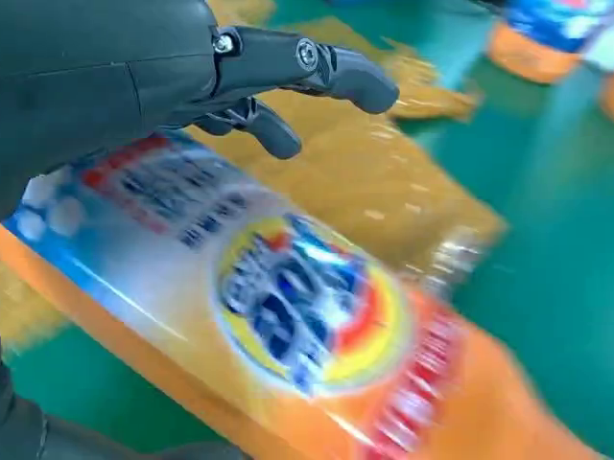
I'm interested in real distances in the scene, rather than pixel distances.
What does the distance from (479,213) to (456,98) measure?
10.1 cm

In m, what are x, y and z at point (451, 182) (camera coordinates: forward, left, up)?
(0.236, -0.080, 0.027)

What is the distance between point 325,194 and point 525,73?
226 mm

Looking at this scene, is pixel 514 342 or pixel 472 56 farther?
pixel 472 56

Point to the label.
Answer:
(285, 307)

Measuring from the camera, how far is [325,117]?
0.806 ft

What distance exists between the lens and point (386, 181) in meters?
0.223

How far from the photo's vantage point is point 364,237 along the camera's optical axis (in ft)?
0.654

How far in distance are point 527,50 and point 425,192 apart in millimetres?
184

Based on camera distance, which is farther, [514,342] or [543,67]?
[543,67]

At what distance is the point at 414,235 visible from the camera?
208 millimetres

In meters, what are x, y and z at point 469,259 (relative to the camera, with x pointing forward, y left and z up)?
(0.208, -0.080, -0.014)

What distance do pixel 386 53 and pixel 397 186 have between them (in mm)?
141

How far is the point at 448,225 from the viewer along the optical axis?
0.712 ft

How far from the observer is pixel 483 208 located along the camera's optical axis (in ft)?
0.760

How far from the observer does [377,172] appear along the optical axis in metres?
0.225

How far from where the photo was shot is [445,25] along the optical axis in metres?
0.365
